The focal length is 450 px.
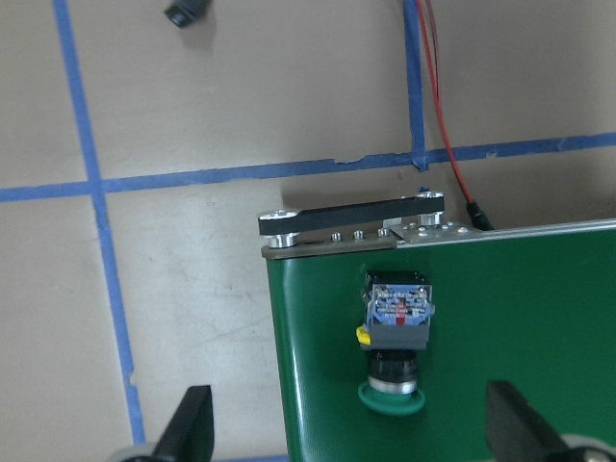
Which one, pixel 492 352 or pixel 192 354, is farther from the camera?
pixel 192 354

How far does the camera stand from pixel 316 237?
0.280m

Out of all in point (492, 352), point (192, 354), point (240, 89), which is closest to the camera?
point (492, 352)

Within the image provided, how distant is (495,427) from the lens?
13.7 cm

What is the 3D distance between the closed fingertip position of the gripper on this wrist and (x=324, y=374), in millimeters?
126

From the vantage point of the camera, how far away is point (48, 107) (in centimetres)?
31.9

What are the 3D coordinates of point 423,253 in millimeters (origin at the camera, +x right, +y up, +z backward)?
(68, -13, -269)

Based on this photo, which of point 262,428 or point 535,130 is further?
point 262,428

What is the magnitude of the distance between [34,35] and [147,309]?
0.212 m

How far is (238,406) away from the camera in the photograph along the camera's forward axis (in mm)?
362

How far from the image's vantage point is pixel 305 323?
0.905 ft

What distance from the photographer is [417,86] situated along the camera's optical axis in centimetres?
32.2

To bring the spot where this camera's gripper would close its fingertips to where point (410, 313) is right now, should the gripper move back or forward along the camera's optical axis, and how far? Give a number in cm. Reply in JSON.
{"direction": "forward", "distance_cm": 10.0}

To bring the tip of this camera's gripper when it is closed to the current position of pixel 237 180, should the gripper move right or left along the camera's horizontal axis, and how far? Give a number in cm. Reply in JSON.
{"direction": "left", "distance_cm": 6.7}

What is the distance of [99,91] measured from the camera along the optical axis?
0.318 m

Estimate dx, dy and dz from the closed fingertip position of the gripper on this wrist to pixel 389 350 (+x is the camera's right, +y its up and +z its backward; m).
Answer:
(0.035, -0.014, -0.109)

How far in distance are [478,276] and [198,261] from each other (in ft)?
0.656

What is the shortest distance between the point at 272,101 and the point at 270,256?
12.1 centimetres

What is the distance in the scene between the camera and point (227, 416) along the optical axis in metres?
0.363

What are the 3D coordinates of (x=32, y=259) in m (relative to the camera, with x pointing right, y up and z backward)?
(-0.211, -0.020, -0.338)

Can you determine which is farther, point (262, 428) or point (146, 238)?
point (262, 428)

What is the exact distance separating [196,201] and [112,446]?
0.216 m

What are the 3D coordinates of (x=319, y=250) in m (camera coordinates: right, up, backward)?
(0.005, -0.011, -0.266)

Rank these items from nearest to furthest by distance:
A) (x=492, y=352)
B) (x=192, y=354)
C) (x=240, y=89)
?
(x=492, y=352) → (x=240, y=89) → (x=192, y=354)

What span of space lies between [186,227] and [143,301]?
0.223ft

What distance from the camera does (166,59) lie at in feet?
1.033
